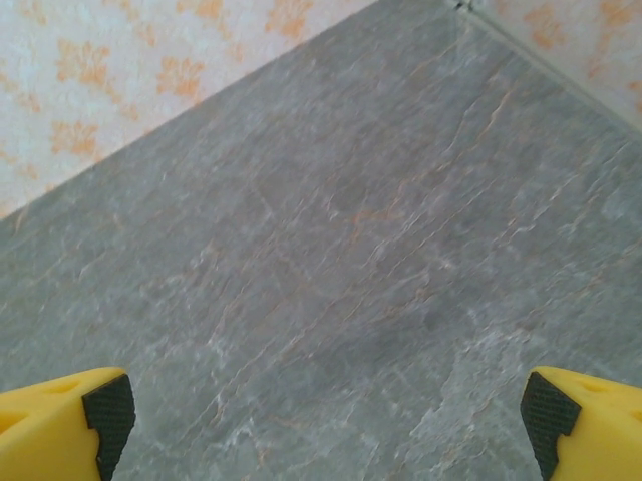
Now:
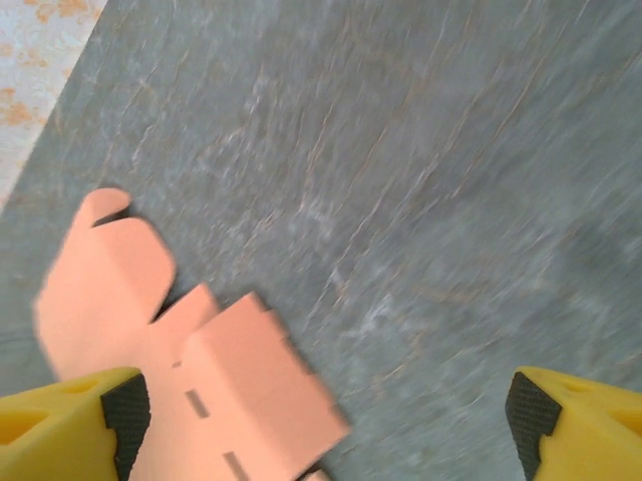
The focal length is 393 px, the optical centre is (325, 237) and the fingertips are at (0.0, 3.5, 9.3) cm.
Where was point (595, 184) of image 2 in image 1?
[382, 367]
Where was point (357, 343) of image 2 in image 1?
[220, 454]
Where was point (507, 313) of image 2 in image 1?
[323, 441]
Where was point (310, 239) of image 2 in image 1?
[208, 367]
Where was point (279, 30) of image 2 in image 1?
[230, 222]
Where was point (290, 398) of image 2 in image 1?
out of view
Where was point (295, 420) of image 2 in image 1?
out of view
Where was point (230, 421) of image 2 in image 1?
out of view
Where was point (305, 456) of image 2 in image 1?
out of view
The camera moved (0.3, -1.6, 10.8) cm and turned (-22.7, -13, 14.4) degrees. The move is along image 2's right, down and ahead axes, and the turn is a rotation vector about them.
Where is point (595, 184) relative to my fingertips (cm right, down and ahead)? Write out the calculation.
Same point in image 1: (382, 367)
Lens distortion: small
Without the rotation = (382, 367) rotated by (22.7, 13, -14.4) degrees = (486, 181)
Parallax in x = 486 - 595 = -109 px
Pixels from centre = 486 - 325 = 161 px
Depth = (focal length · move right - pixels from centre · move ahead) / parallax = (393 · 0.3 - 161 · 10.8) / (-109) = (117.9 - 1738.8) / (-109) = -1620.9 / (-109) = 14.9 cm
Right of the camera ≈ 10.4 cm
Down from the camera ≈ -2.0 cm
From the fingertips = (right, down, depth) - fingertips = (10.4, -2.0, 14.9) - (0.0, 3.5, 9.3) = (10.4, -5.5, 5.6) cm
Between the fingers? no
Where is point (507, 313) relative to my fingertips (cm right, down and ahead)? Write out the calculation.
Same point in image 1: (323, 441)
Lens distortion: small
Without the rotation = (323, 441) rotated by (22.7, 13, -14.4) degrees = (438, 258)
Parallax in x = 438 - 507 = -69 px
Pixels from centre = 438 - 325 = 113 px
Depth = (focal length · move right - pixels from centre · move ahead) / parallax = (393 · 0.3 - 113 · 10.8) / (-69) = (117.9 - 1220.4) / (-69) = -1102.5 / (-69) = 16.0 cm
Right of the camera = (x - centre x) · depth / focal length = (507 - 325) · 16.0 / 393 = 7.4 cm
Down from the camera = (y - centre y) · depth / focal length = (313 - 237) · 16.0 / 393 = 3.1 cm
From the fingertips = (right, down, depth) - fingertips = (7.4, 3.1, 16.0) - (0.0, 3.5, 9.3) = (7.4, -0.4, 6.7) cm
Between the fingers? no
